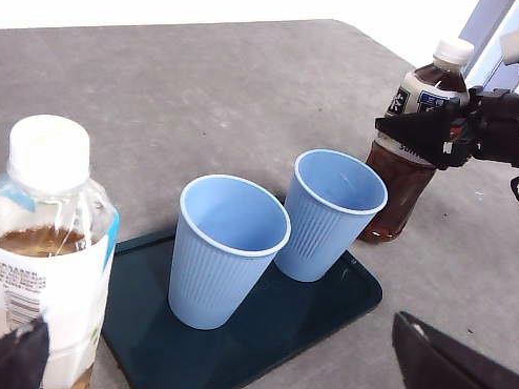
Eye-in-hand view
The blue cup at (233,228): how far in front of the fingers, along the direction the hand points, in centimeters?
Close to 26.0 centimeters.

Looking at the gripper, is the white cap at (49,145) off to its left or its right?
I'm going with left.

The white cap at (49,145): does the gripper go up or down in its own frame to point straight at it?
It's up.

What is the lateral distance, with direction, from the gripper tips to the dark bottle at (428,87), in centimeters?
Around 18.5 centimeters to the right.

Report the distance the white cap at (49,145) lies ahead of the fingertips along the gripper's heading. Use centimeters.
About 7.9 centimeters.

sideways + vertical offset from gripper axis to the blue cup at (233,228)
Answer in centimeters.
Move 0.8 centimeters to the right and 7.8 centimeters down.

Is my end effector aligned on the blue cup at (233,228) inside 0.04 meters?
No.

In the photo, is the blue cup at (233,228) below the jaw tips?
No.

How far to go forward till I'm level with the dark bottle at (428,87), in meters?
About 0.341 meters along the axis.

